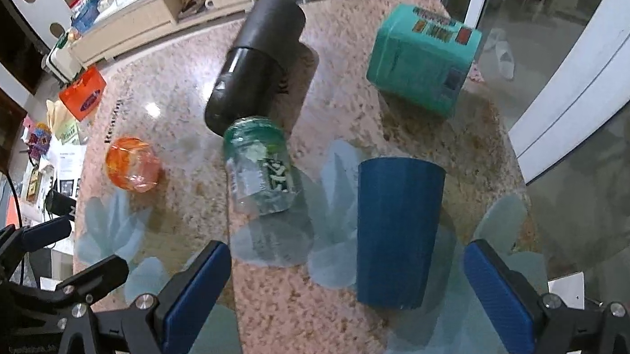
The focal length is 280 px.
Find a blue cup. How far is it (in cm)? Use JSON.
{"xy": [400, 190], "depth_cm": 20.2}
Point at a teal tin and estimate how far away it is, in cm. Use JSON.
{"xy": [422, 55], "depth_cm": 22.3}
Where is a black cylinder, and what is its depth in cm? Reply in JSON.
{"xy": [264, 51], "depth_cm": 26.8}
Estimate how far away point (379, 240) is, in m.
0.202
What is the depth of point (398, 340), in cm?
21.6
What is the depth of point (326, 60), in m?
0.341
